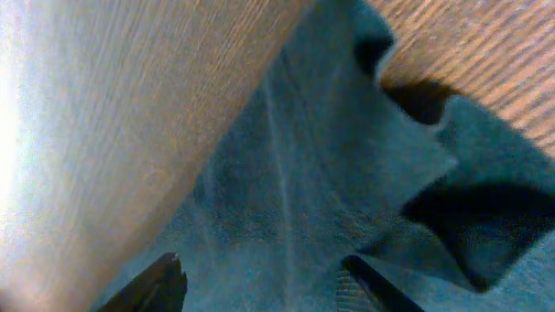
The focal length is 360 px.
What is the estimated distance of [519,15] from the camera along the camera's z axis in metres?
0.08

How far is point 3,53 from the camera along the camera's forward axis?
245 mm

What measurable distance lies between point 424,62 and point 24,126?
286 mm

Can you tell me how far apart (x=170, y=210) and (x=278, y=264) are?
0.07 meters

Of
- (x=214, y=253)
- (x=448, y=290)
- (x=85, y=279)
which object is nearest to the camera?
(x=448, y=290)

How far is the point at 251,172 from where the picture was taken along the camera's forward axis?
0.439 feet

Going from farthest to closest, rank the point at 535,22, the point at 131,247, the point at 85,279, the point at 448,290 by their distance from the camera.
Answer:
1. the point at 85,279
2. the point at 131,247
3. the point at 448,290
4. the point at 535,22

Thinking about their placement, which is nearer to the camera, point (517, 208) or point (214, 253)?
point (517, 208)

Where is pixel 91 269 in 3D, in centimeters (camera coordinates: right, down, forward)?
(-13.8, 8.5, 26.2)

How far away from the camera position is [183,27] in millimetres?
135

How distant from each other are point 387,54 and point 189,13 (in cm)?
7.6

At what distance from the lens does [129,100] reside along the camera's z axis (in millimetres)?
170

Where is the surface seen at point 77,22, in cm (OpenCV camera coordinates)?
(-10.4, -6.9, 17.6)

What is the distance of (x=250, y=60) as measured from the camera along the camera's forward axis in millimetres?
121

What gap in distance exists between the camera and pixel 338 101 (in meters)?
0.10

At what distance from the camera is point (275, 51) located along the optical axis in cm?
11.4

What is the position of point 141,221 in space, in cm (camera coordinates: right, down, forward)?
(-7.6, 3.6, 19.7)

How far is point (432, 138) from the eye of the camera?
0.09m

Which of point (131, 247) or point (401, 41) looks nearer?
point (401, 41)

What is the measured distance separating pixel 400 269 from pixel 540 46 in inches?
2.66

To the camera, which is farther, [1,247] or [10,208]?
[1,247]

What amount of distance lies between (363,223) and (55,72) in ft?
0.66
